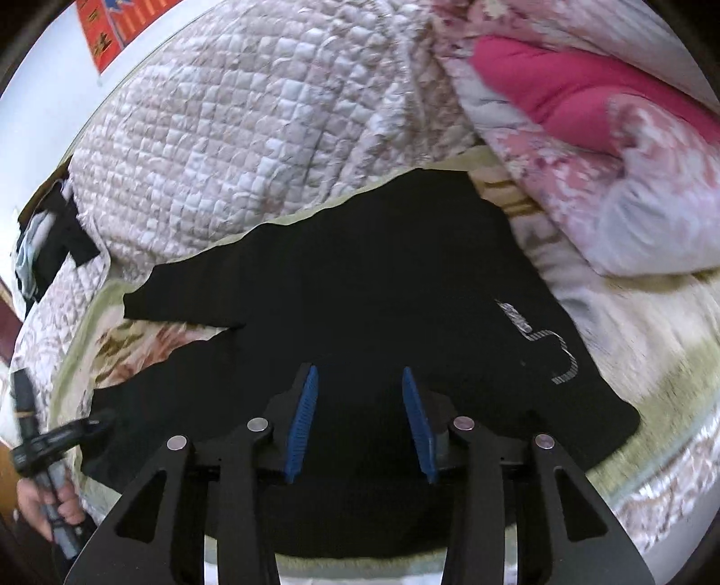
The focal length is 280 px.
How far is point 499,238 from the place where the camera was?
0.721ft

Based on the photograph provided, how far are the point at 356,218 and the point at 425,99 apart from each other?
0.257m

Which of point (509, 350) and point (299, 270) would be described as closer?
point (509, 350)

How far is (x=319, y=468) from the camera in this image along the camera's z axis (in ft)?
0.473

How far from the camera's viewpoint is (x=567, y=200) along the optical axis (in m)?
0.198

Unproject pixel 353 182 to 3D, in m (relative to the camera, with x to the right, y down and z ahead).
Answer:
(-0.008, -0.200, 0.440)

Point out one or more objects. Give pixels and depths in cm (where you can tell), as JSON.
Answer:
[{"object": "small white logo", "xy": [517, 318], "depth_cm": 16.0}, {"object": "floral bedsheet", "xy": [630, 360]}, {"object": "red poster", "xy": [117, 27]}, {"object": "quilted pale blanket", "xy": [247, 134], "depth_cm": 38.6}]

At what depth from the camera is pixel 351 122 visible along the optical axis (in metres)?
0.388

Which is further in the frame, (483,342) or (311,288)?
(311,288)

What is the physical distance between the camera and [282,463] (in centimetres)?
6.5

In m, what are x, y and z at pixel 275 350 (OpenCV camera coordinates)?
(-0.072, 0.044, 0.231)

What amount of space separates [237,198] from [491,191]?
1.360ft

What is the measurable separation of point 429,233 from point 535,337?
5.57 inches

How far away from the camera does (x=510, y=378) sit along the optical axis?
133 mm

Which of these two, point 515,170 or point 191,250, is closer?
point 515,170

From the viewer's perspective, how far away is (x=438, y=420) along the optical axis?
0.270 ft

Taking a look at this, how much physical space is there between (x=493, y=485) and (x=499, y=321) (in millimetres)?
132

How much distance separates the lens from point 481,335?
16.3 centimetres
